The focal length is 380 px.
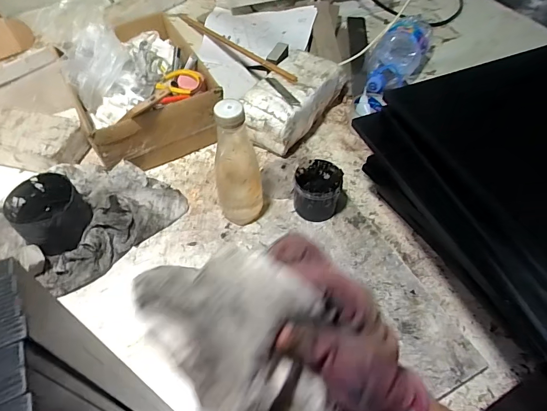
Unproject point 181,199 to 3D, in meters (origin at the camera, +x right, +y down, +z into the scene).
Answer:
(-0.164, -0.012, 0.675)

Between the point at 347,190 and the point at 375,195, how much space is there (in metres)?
0.05

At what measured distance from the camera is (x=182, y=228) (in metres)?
0.66

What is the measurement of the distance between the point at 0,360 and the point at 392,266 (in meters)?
0.55

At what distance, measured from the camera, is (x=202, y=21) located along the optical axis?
104.6 centimetres

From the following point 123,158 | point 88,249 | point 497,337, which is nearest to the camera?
point 497,337

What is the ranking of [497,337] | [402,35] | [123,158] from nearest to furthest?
[497,337] → [123,158] → [402,35]

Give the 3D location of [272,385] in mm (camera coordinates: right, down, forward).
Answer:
(0, 92, 194)

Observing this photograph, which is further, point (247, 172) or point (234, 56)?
point (234, 56)

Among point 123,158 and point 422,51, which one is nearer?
point 123,158

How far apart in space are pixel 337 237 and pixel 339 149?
0.23 metres

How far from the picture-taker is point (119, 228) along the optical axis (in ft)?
2.02

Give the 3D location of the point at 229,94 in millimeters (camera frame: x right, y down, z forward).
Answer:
(-104, -263, 893)

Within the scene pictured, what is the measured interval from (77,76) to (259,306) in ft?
2.20

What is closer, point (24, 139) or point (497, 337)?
point (497, 337)

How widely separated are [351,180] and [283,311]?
59.5 cm

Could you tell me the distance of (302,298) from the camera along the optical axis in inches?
7.38

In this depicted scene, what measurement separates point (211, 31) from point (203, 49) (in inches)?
2.13

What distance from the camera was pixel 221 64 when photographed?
0.97 meters

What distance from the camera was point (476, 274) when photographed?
418 millimetres

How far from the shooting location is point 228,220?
0.66 meters

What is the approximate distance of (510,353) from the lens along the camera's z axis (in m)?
0.52

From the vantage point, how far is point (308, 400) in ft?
0.71
